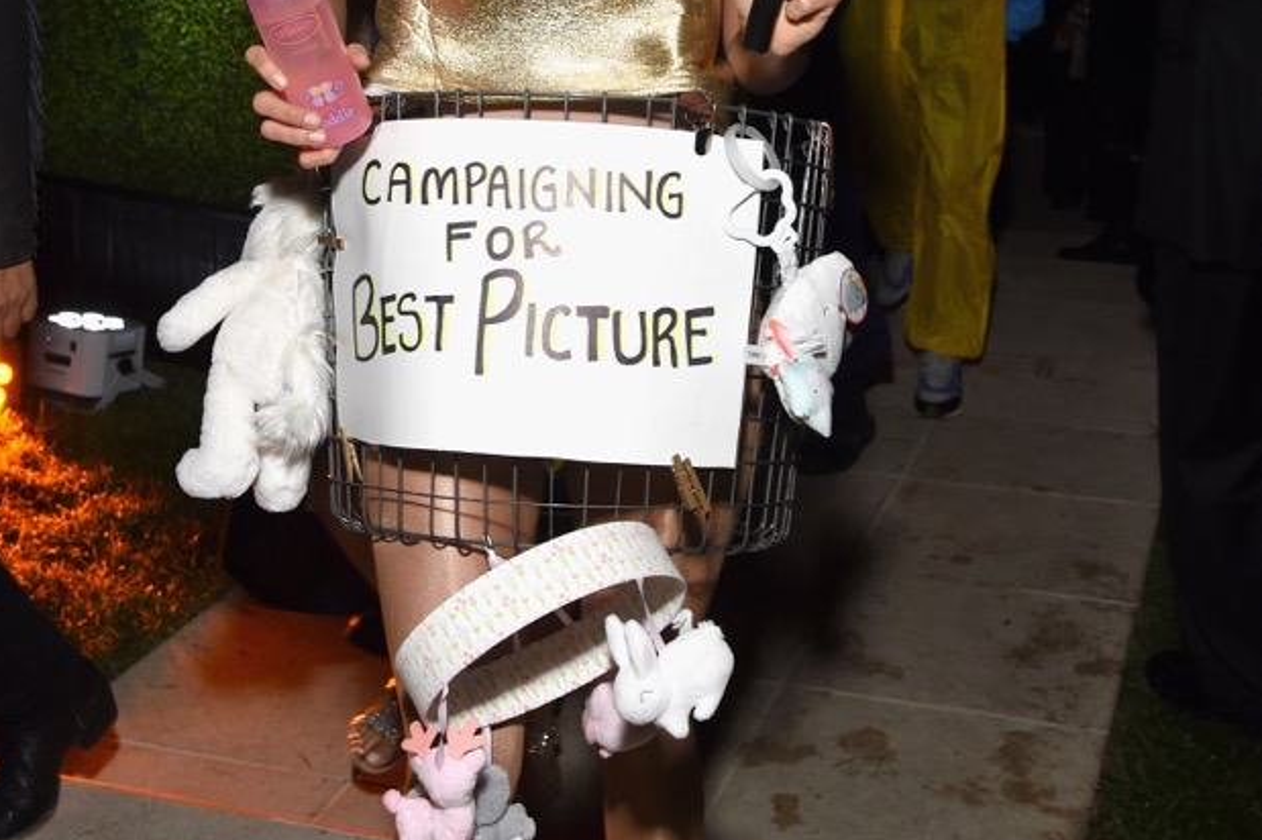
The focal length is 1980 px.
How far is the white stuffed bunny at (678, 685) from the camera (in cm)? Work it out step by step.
Endpoints: (610, 655), (734, 656)
Actual span ≈ 13.8 cm
Apparent span = √((734 − 610)² + (656 − 655)²) = 124 px
Distance from the camera = focal length × actual span / apparent span = 1980 × 13.8 / 124 = 220.4 cm
